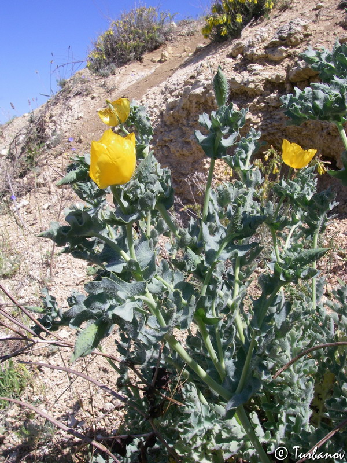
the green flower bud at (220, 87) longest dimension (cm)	5.2
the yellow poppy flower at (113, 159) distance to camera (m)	0.583
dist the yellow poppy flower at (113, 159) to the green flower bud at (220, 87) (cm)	21.0
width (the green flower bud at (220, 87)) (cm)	1.9
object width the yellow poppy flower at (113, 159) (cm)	5.2
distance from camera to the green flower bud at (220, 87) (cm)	70.8
